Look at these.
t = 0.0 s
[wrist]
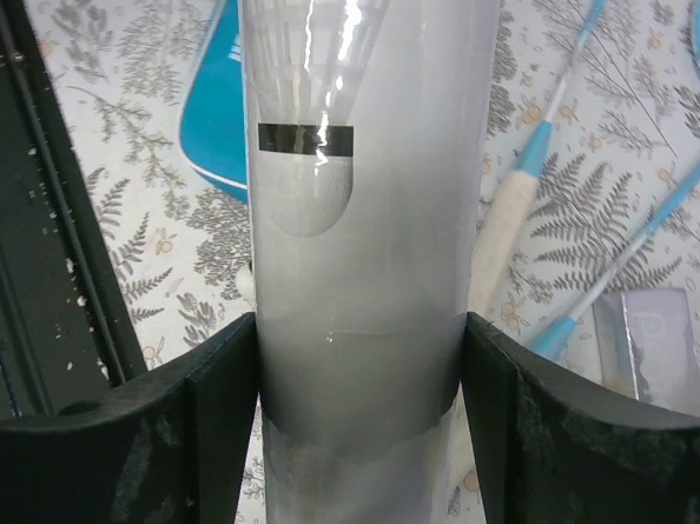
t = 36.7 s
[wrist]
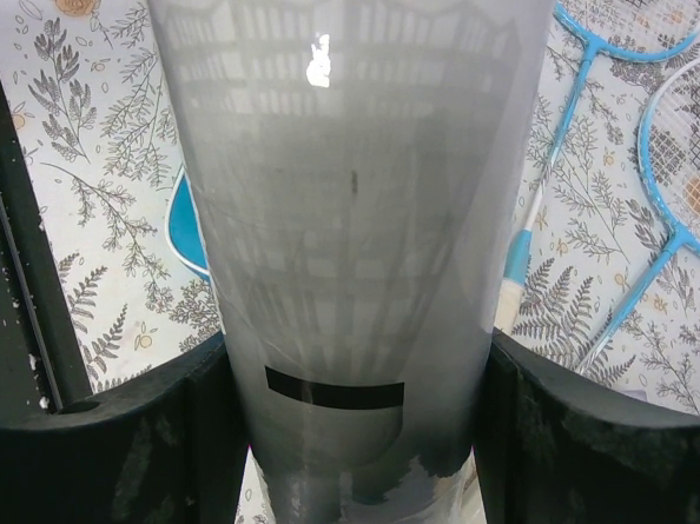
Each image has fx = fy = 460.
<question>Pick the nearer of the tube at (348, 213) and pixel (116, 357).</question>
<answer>tube at (348, 213)</answer>
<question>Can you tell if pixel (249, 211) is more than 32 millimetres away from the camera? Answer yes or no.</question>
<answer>yes</answer>
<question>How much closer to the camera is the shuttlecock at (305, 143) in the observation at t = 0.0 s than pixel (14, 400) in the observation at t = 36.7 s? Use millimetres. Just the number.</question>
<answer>185</answer>
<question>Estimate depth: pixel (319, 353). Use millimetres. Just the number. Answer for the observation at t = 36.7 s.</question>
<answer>80</answer>
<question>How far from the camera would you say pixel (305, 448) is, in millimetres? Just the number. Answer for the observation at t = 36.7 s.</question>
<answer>94</answer>
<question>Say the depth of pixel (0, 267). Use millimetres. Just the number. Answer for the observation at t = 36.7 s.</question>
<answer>295</answer>
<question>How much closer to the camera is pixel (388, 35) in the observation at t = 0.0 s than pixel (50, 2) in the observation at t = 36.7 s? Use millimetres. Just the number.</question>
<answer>249</answer>
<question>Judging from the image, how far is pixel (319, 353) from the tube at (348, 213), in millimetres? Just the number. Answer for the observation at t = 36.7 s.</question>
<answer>27</answer>
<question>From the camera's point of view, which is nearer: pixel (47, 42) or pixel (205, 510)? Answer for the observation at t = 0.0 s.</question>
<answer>pixel (205, 510)</answer>
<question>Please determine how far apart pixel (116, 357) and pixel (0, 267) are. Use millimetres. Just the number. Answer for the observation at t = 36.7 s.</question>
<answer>92</answer>
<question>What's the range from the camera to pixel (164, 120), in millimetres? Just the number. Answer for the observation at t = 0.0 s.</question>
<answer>335</answer>
